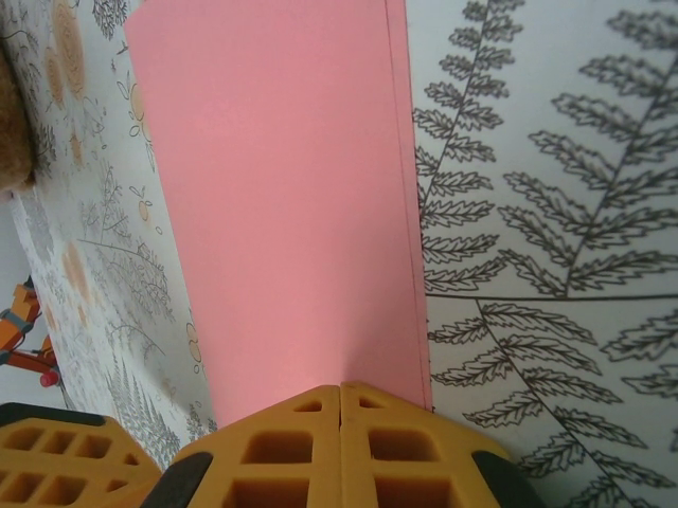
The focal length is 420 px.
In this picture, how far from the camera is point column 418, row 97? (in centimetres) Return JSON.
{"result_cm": 6}

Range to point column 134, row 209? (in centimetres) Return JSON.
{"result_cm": 17}

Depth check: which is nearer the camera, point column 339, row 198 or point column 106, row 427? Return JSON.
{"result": "point column 339, row 198"}

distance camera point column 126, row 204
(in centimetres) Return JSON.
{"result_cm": 18}

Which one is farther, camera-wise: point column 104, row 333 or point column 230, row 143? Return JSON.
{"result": "point column 104, row 333"}

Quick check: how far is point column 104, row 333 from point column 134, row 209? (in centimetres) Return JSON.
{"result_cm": 16}

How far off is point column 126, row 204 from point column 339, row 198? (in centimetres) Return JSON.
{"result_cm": 14}

